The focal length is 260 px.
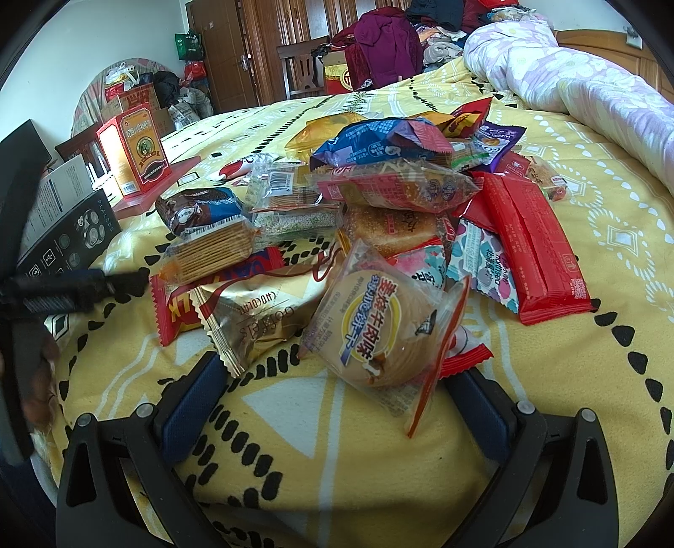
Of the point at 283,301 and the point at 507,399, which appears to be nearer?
the point at 507,399

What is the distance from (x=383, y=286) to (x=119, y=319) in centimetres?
17.1

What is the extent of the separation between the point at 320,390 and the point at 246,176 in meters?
0.254

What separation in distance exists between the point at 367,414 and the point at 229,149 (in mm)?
455

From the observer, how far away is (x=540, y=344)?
0.294 feet

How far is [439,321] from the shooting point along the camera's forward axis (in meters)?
0.076

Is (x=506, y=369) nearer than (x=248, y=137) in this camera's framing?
Yes

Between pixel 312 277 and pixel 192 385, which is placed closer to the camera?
pixel 192 385

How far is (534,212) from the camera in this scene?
11.9cm

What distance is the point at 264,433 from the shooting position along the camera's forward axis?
7.8 centimetres

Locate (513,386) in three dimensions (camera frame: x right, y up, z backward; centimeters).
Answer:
(7.1, -4.3, -7.9)

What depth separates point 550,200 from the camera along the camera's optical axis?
15.8 cm

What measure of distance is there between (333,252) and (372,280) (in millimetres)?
36

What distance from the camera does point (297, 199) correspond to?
149mm

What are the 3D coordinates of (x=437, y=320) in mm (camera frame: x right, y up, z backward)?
(32, -13, -77)

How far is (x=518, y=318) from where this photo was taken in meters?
0.102

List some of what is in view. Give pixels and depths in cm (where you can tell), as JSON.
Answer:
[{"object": "rolled lilac quilt", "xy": [581, 93]}, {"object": "yellow patterned bedspread", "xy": [320, 447], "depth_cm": 7.4}, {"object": "gold chocolate packet", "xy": [261, 308], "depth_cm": 9.7}, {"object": "long red packet", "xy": [530, 245], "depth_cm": 10.7}]

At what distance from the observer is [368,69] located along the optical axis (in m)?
1.065
